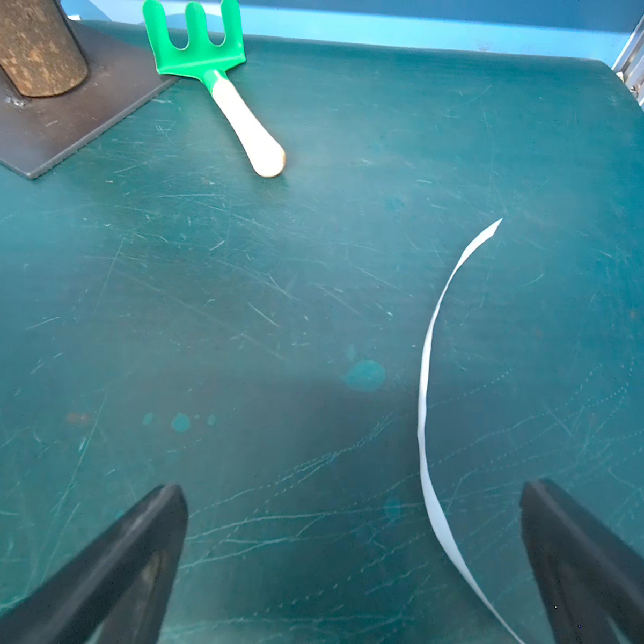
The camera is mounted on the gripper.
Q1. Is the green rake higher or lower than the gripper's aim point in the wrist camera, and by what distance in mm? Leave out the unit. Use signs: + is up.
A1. 124

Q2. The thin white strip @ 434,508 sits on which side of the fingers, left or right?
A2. right

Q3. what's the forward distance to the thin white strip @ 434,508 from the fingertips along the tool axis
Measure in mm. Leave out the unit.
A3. 39

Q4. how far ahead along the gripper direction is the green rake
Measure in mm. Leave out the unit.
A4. 293

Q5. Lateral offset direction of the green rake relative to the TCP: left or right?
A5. left

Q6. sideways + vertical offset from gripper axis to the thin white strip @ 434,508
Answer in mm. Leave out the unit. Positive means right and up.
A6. [32, -52]

